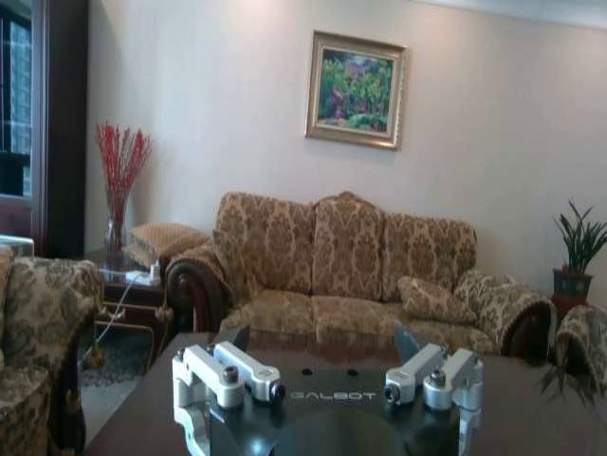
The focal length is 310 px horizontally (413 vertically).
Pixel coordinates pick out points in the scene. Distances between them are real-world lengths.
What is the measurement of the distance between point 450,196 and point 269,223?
1.629 meters

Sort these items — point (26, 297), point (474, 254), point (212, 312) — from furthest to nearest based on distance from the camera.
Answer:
point (474, 254) → point (212, 312) → point (26, 297)

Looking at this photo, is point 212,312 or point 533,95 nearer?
point 212,312

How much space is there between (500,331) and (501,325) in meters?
0.027

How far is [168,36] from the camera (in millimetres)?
2581

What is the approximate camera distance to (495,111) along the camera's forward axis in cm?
273.6

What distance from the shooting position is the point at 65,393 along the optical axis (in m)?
1.226

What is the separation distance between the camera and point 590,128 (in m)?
2.773

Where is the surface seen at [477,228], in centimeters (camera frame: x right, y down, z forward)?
(153.4, -1.7, 276.2)

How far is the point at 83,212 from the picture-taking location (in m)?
2.575

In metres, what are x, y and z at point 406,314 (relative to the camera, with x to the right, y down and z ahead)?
(0.664, 0.418, 2.055)

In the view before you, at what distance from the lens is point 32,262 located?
4.118 ft

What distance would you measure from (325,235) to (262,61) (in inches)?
48.87

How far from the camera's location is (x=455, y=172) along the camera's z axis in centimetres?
275.0

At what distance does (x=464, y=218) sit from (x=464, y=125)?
2.032 ft

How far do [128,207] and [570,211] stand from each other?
3.921 m

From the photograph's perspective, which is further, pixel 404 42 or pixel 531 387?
pixel 404 42

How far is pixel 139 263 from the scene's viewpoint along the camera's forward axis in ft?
7.161

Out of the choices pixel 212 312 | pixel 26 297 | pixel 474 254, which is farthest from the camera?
pixel 474 254

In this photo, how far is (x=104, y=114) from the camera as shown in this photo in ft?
8.464

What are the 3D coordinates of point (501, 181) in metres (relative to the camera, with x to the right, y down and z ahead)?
(1.751, -0.331, 2.763)

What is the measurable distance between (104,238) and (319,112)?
1.885 m
